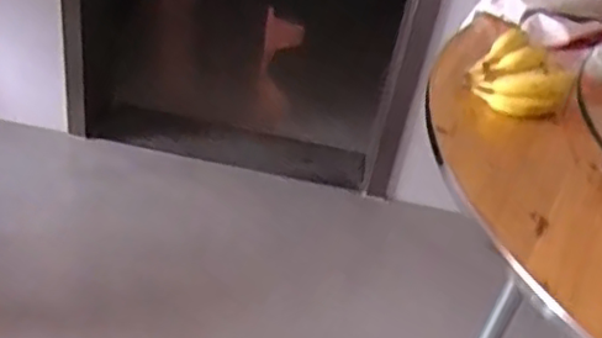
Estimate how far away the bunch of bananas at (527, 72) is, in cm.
126.9
